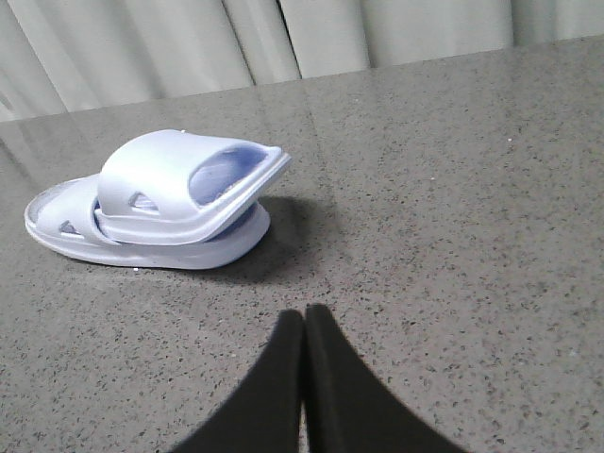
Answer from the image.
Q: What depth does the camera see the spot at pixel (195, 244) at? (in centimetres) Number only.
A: 32.5
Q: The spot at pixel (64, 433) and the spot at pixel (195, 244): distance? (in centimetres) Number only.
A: 13.4
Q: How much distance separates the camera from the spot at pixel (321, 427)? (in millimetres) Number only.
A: 71
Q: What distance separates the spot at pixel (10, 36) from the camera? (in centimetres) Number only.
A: 75.1
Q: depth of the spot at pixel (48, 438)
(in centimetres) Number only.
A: 26.9
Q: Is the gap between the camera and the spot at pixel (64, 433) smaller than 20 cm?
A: no
